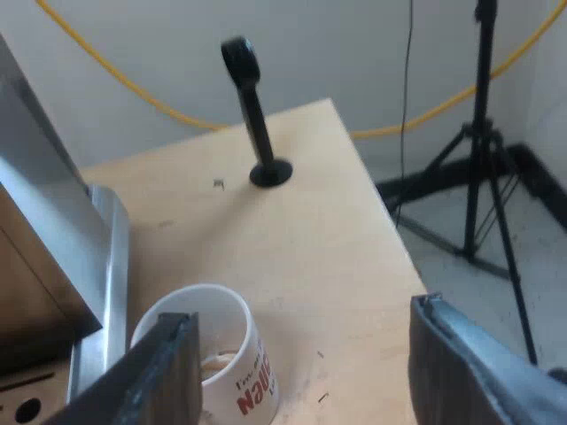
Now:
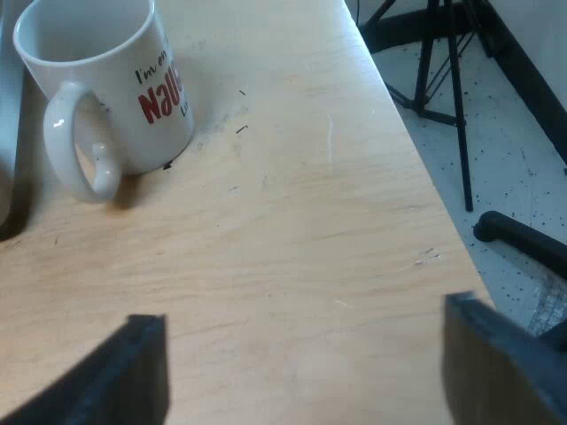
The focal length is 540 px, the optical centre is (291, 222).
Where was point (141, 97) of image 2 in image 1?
[239, 399]
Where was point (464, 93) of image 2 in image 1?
[513, 239]
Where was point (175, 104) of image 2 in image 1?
[266, 389]
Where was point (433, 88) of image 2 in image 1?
[482, 235]
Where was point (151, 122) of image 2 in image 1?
[246, 413]
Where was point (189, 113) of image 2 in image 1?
[275, 388]
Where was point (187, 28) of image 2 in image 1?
[265, 282]
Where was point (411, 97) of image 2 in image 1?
[461, 246]
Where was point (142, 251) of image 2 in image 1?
out of view
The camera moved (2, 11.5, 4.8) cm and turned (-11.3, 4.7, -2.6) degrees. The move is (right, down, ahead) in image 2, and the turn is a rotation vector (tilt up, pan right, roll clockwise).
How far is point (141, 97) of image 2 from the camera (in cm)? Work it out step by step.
In image 1: (239, 399)
Lens distortion: small
With the camera's turn undone = (239, 399) rotated by (11.3, -4.7, 2.6) degrees = (192, 285)
Disparity in y = 285 - 97 = 188 px
Pixels from centre = 285 - 222 = 63 px
Depth = (focal length · move down - pixels from centre · move ahead) / disparity = (540 · 11.5 - 63 · 4.8) / 188 = (6210 - 302.4) / 188 = 5907.6 / 188 = 31.4 cm
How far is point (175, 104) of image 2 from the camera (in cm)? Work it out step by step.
In image 1: (266, 389)
Lens distortion: small
With the camera's turn undone = (266, 389) rotated by (11.3, -4.7, 2.6) degrees = (218, 276)
Disparity in y = 276 - 104 = 172 px
Pixels from centre = 276 - 222 = 54 px
Depth = (focal length · move down - pixels from centre · move ahead) / disparity = (540 · 11.5 - 54 · 4.8) / 172 = (6210 - 259.2) / 172 = 5950.8 / 172 = 34.6 cm
